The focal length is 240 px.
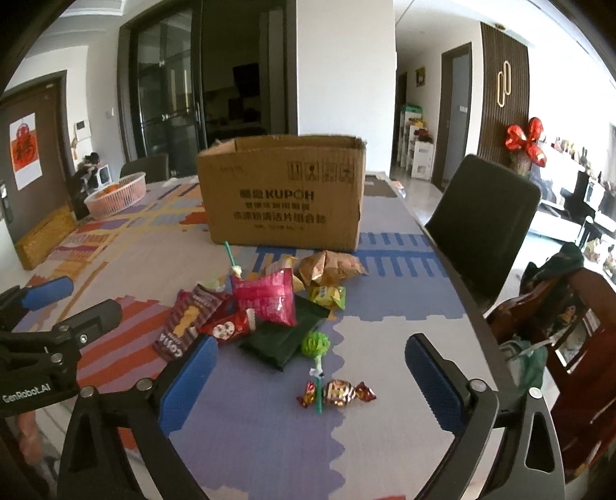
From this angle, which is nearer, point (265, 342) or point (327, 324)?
point (265, 342)

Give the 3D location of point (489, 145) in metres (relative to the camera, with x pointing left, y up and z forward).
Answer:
(-1.831, 1.232, 1.693)

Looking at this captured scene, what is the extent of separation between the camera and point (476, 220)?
1.954 ft

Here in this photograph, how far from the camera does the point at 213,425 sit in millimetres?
149

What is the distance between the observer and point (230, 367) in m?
0.197

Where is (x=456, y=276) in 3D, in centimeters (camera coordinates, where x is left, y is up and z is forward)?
(-20.5, -1.6, 29.2)

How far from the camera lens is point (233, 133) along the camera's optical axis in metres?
3.056

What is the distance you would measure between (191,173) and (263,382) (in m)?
1.952

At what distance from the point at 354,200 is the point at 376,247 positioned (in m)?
0.097

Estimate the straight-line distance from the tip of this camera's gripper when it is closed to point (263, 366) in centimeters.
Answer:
10.1

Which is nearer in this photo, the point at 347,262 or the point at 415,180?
the point at 347,262

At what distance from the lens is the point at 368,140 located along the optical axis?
1.310 m

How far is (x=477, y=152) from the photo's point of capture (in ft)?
5.876

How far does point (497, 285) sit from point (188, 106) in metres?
2.078

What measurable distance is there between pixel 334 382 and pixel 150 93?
2268mm

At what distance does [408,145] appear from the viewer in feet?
10.633

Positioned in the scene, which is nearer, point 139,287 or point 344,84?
point 139,287

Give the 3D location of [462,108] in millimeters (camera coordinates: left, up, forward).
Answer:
(-2156, 2232, 2318)

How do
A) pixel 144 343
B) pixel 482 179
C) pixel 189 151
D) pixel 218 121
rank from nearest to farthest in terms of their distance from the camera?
1. pixel 144 343
2. pixel 482 179
3. pixel 189 151
4. pixel 218 121

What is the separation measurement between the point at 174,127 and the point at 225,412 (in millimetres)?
2030

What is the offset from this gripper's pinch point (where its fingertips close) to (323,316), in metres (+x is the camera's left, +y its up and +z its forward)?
(-0.012, -0.017, 0.112)

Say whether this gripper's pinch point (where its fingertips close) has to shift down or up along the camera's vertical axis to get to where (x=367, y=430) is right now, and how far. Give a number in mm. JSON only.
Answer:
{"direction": "down", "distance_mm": 93}

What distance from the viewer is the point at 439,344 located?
21.0 centimetres

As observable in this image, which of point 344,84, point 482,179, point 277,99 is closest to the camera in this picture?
point 482,179

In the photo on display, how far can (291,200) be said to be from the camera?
302 millimetres

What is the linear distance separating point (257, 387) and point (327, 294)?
12.3cm

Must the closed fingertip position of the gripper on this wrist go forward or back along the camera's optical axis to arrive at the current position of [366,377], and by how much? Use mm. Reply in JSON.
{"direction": "forward", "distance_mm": 60}
